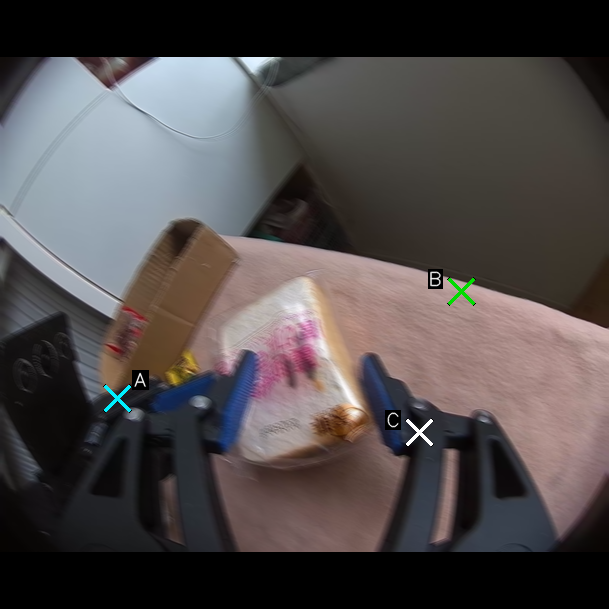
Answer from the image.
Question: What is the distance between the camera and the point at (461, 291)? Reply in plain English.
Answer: Around 13.1 centimeters.

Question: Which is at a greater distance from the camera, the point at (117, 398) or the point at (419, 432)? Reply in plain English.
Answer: It would be the point at (117, 398).

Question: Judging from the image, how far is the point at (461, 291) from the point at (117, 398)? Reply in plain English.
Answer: Looks like 26.2 centimeters.

